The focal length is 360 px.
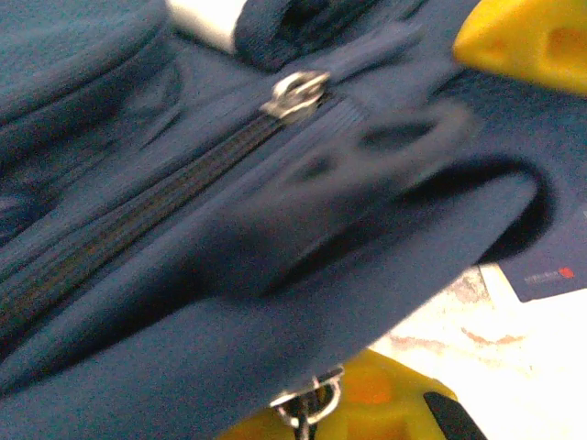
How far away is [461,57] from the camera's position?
0.084 m

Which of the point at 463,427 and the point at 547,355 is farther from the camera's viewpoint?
the point at 547,355

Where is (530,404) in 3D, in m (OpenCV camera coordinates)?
(0.122, 0.097, 0.187)

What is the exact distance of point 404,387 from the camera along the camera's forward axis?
0.064 meters

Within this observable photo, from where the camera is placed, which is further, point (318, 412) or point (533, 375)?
point (533, 375)

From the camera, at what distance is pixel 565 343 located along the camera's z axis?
20.2cm

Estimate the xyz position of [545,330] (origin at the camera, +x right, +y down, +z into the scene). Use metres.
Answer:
(0.141, 0.063, 0.203)

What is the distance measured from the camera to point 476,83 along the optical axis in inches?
3.42

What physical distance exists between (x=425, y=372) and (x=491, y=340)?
4.4 cm

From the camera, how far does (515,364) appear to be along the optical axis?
19.3 cm

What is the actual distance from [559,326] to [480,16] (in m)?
0.198

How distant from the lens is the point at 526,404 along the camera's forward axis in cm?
18.6

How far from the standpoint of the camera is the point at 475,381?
7.35 inches

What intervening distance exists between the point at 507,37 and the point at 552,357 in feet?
0.647

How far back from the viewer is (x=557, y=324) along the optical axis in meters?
0.206

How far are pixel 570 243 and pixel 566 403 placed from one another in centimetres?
8.8

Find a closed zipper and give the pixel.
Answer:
(147, 215)
